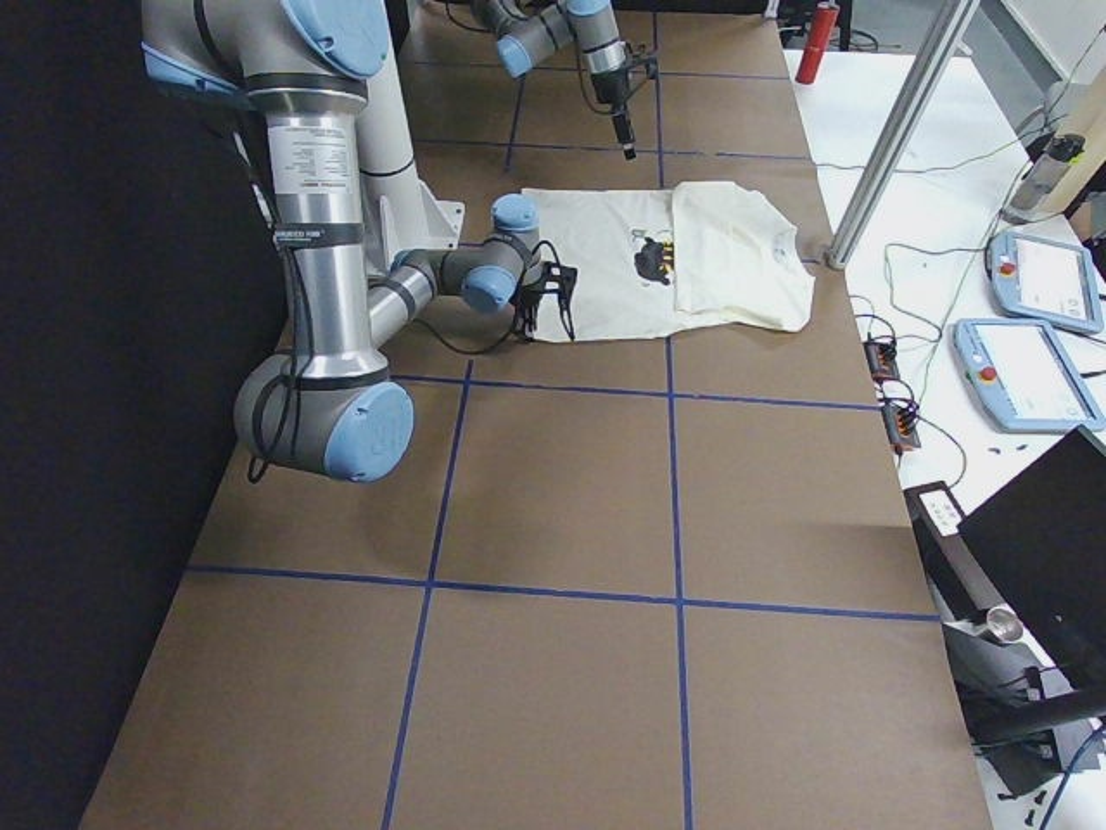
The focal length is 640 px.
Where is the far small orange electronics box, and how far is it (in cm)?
(880, 355), 138.2 cm
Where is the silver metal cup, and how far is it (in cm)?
(1003, 619), 106.9 cm
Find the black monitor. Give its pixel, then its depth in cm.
(1041, 538), 86.9 cm
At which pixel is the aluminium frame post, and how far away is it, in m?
(946, 30), 1.023 m
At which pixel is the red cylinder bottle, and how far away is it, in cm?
(825, 25), 195.7 cm
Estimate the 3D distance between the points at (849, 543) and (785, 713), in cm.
30.2
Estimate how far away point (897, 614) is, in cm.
98.8
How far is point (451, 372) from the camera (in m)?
1.265
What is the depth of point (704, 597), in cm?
100.8
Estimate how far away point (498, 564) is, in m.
1.039
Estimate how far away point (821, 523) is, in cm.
108.4
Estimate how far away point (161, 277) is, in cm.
98.6
